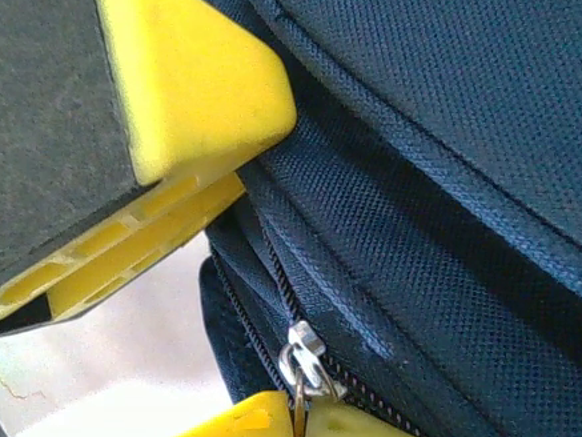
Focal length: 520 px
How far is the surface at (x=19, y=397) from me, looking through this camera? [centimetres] 29.9
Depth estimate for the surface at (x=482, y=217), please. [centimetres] 6.5
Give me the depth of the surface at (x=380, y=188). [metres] 0.080
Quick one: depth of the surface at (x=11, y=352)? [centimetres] 30.3
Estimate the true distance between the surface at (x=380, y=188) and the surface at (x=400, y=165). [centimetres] 0.5
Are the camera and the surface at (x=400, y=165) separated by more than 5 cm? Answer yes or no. yes
